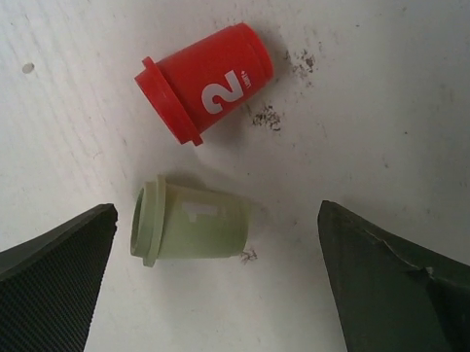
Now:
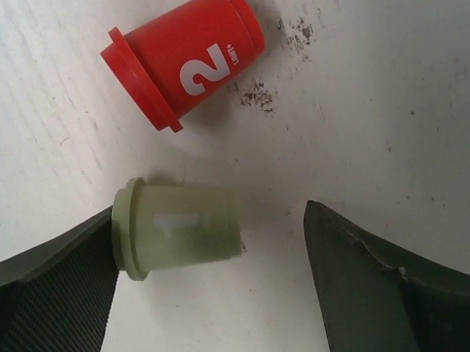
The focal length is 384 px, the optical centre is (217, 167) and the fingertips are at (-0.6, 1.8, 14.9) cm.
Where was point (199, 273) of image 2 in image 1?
[214, 276]
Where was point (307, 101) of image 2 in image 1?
[310, 121]
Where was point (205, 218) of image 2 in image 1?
[223, 212]
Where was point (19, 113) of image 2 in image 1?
[60, 130]
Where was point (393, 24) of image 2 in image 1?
[385, 55]
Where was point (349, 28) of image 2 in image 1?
[347, 58]
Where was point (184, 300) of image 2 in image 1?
[199, 305]
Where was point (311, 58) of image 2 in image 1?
[314, 84]
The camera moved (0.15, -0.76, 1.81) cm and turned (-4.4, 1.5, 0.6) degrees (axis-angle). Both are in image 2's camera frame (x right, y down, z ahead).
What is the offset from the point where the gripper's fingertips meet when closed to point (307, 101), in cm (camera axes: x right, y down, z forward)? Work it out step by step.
Match in image 1: (310, 121)
Lens distortion: small
Without the rotation = (310, 121) rotated by (4.4, -1.5, -0.6) degrees = (300, 90)
Shift in y = 90 - 101 = -11 px
Pixels from centre = 90 - 167 = -77 px
Depth = (focal length · move down - pixels from centre · move ahead) / shift = (384 · (-0.76) - (-77) · 1.81) / (-11) = (-291.84 - (-139.37)) / (-11) = -152.47 / (-11) = 13.9 cm
Right of the camera = (x - centre x) · depth / focal length = (307 - 217) · 13.9 / 384 = 3.3 cm
Down from the camera = (y - centre y) · depth / focal length = (101 - 167) · 13.9 / 384 = -2.4 cm
From the fingertips = (right, down, depth) - fingertips = (3.3, -2.4, 13.9) - (-0.6, 1.8, 14.9) = (3.9, -4.2, -1.0) cm
Between the fingers? no
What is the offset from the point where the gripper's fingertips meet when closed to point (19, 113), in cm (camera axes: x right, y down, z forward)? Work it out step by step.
Match in image 1: (60, 130)
Lens distortion: small
Without the rotation = (60, 130) rotated by (4.4, -1.5, -0.6) degrees = (46, 101)
Shift in x = 46 - 19 = 27 px
Pixels from centre = 46 - 217 = -171 px
Depth = (focal length · move right - pixels from centre · move ahead) / shift = (384 · 0.15 - (-171) · 1.81) / 27 = (57.6 - (-309.51)) / 27 = 367.11 / 27 = 13.6 cm
Right of the camera = (x - centre x) · depth / focal length = (19 - 217) · 13.6 / 384 = -7.0 cm
Down from the camera = (y - centre y) · depth / focal length = (113 - 167) · 13.6 / 384 = -1.9 cm
From the fingertips = (right, down, depth) - fingertips = (-7.0, -1.9, 13.6) - (-0.6, 1.8, 14.9) = (-6.4, -3.7, -1.3) cm
Between the fingers? no
